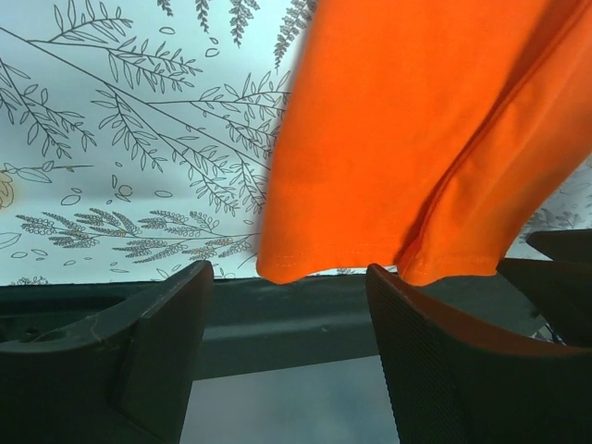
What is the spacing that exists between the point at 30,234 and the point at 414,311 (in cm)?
16.9

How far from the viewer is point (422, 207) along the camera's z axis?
0.22 m

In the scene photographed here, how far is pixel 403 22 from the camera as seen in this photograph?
5.60 inches

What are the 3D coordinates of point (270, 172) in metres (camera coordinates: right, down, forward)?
(-0.009, -0.026, 0.176)

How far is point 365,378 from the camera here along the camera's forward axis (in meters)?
0.40

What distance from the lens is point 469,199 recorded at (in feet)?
0.70

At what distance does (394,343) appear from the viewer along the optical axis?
0.347ft

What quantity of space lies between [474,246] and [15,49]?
265 millimetres

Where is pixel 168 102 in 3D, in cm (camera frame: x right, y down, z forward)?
(-4.8, -4.9, 14.3)

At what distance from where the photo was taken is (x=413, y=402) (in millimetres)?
90

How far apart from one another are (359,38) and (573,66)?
103mm

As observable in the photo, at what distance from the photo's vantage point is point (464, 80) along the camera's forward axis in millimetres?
167

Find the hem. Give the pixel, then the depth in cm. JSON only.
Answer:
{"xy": [319, 264], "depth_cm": 21.6}

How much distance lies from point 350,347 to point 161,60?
0.937ft

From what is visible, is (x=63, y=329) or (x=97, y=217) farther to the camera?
(x=97, y=217)

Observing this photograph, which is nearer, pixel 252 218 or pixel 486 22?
pixel 486 22

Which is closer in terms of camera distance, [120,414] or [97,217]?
[120,414]

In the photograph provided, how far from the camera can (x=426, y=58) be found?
0.510ft
